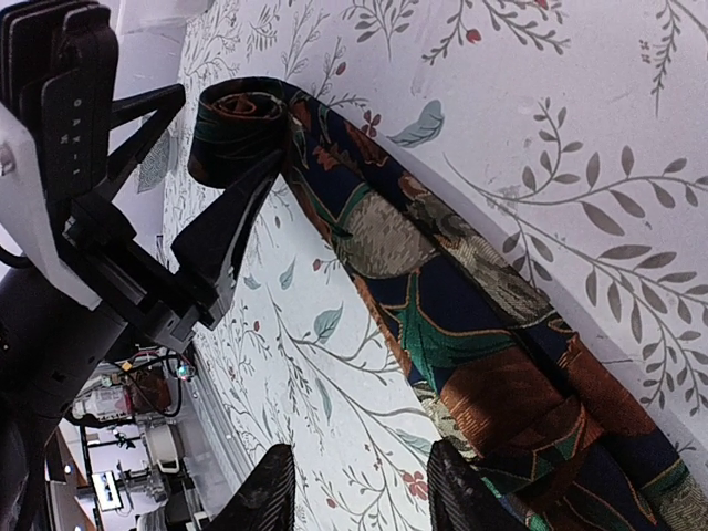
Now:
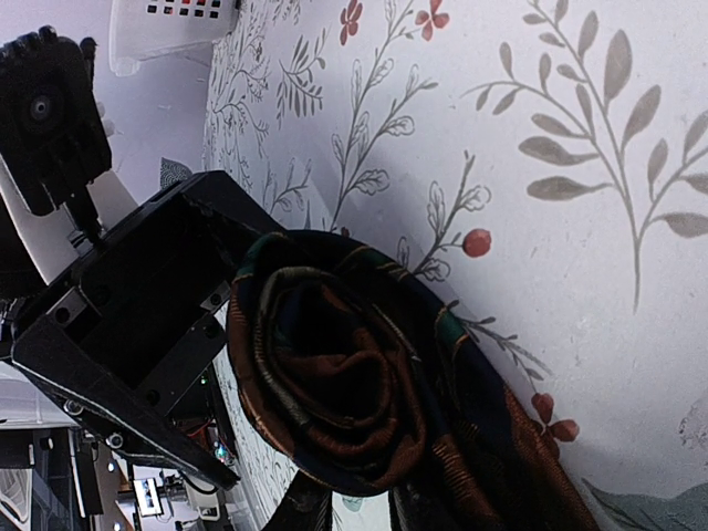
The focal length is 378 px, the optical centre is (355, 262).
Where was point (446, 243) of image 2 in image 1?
[330, 75]
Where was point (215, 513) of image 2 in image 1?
[174, 466]
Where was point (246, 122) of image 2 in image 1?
[220, 69]
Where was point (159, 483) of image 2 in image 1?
[117, 477]
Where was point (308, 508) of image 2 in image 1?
on the gripper
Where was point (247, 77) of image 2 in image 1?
[222, 39]
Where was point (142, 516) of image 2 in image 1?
[102, 510]
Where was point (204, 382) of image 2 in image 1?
hidden
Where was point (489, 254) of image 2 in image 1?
[345, 71]
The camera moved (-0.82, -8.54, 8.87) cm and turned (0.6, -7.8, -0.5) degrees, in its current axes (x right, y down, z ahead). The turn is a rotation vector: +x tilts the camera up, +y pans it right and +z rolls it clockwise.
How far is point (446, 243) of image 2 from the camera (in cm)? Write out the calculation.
Same point in image 1: (330, 75)
Lens distortion: too large to triangulate
Estimated depth ≈ 8.1 cm
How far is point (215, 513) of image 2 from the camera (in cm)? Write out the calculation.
Same point in image 1: (174, 466)
Lens distortion: too large to triangulate
Estimated depth ≈ 67.6 cm
